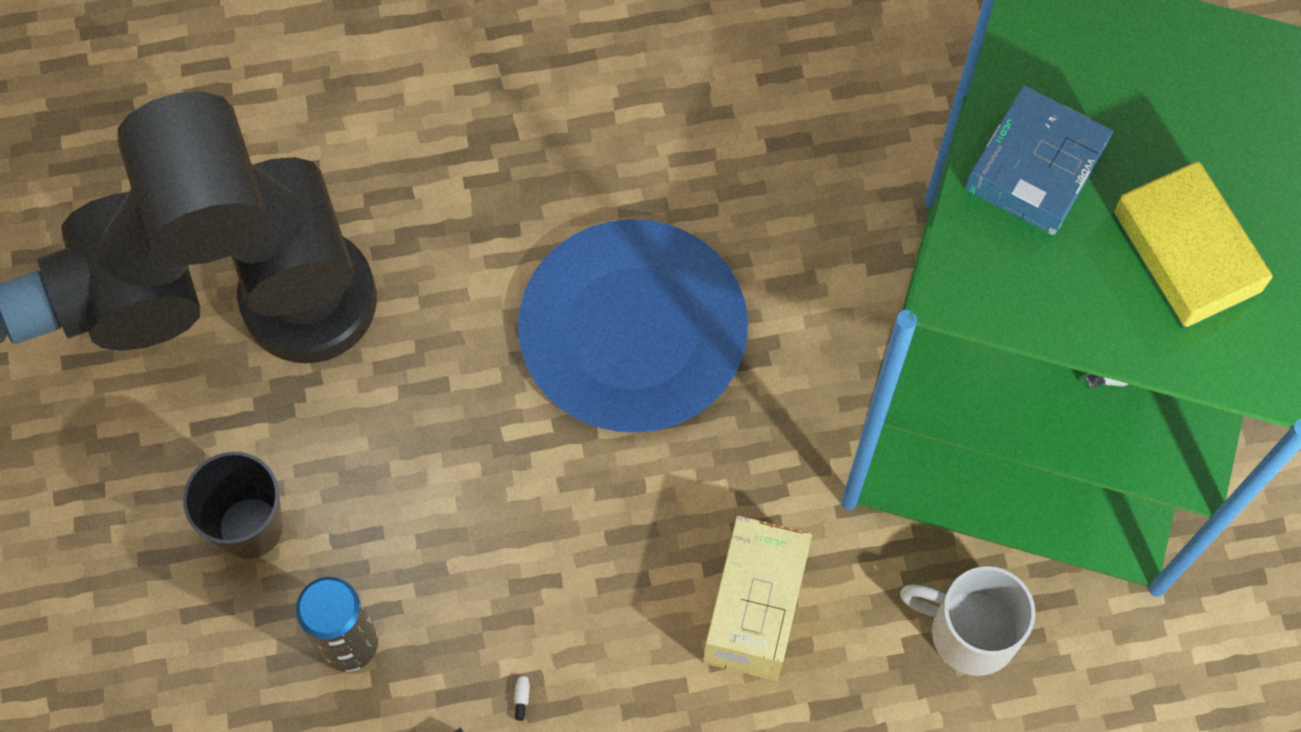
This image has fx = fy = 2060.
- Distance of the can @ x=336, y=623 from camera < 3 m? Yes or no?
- Yes
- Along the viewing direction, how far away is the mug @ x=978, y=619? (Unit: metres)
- About 1.83 m
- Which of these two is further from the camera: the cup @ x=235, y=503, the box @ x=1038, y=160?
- The cup
